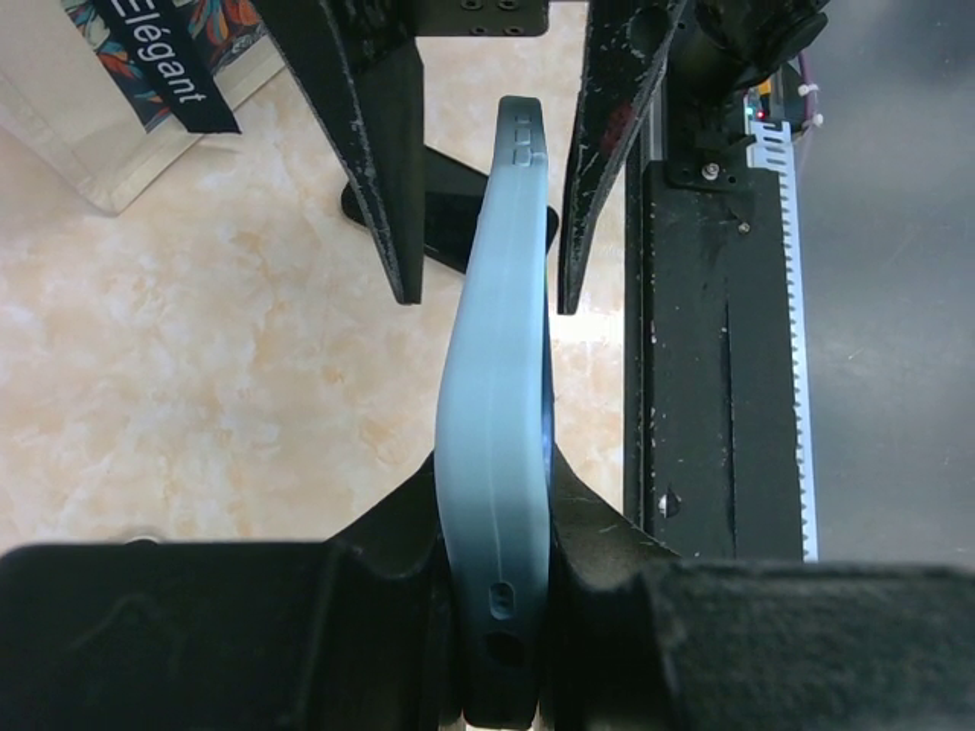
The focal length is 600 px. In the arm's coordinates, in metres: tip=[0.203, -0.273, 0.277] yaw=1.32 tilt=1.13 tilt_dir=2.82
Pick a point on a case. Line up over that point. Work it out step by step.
Case: pixel (495, 381)
Going straight down, the gripper lands at: (499, 442)
Offset right in the image ≈ -0.010 m
Offset up in the image ≈ -0.002 m
Image right, in the arm's axes = (cos(yaw), sin(yaw)) = (cos(1.32), sin(1.32)) = (0.248, 0.969)
Image up, in the arm's axes = (-sin(yaw), cos(yaw)) = (-0.969, 0.248)
Move = offset right × image right + offset up × image up = -0.010 × (0.248, 0.969) + (-0.002) × (-0.969, 0.248) = (-0.001, -0.010) m
Goal = tip + move = (0.203, -0.273) + (-0.001, -0.010) = (0.202, -0.283) m
Length of the move = √((-0.001)² + (-0.010)²) = 0.010 m
Lined up already (within 0.02 m)? 0.010 < 0.02, so yes
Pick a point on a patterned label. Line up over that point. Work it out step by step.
Patterned label: pixel (139, 93)
Going straight down, the gripper lands at: (499, 442)
Offset right in the image ≈ -0.196 m
Offset up in the image ≈ 0.232 m
Image right, in the arm's axes = (cos(yaw), sin(yaw)) = (cos(1.32), sin(1.32)) = (0.248, 0.969)
Image up, in the arm's axes = (-sin(yaw), cos(yaw)) = (-0.969, 0.248)
Move = offset right × image right + offset up × image up = -0.196 × (0.248, 0.969) + 0.232 × (-0.969, 0.248) = (-0.273, -0.132) m
Goal = tip + move = (0.203, -0.273) + (-0.273, -0.132) = (-0.070, -0.405) m
Length of the move = √((-0.273)² + (-0.132)²) = 0.303 m
Lined up already (within 0.02 m)? 0.303 ≥ 0.02, so no
